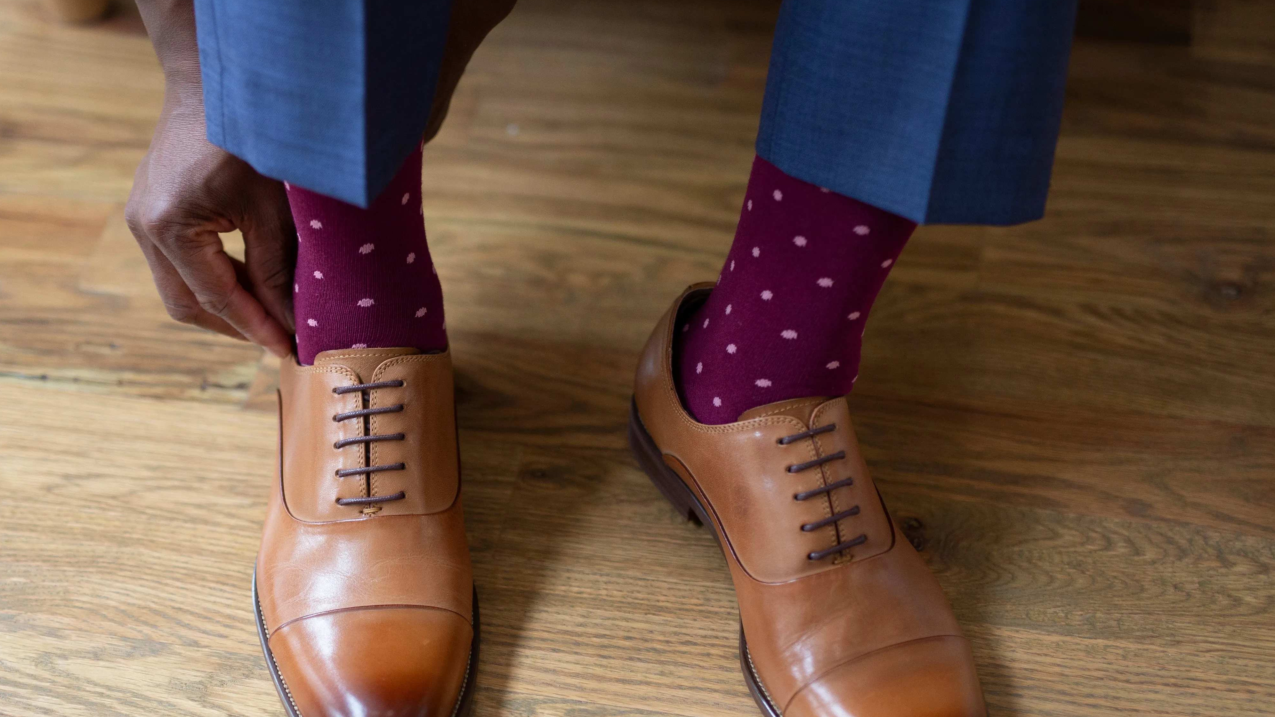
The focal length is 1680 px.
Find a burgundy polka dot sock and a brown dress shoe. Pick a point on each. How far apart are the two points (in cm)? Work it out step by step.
Burgundy polka dot sock: pixel (786, 297), depth ≈ 83.0 cm
Brown dress shoe: pixel (824, 601), depth ≈ 84.2 cm
Gap across the image ≈ 15.3 cm
Depth gap = 84.2 - 83.0 = 1.2 cm
Total distance = √(gap across the image² + depth gap²) = √(15.3² + 1.2²) = 15.3 cm
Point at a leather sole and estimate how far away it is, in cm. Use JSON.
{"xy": [765, 703], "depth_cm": 84.8}
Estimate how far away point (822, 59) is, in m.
0.739
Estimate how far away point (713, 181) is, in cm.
113.4
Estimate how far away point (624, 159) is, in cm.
115.1
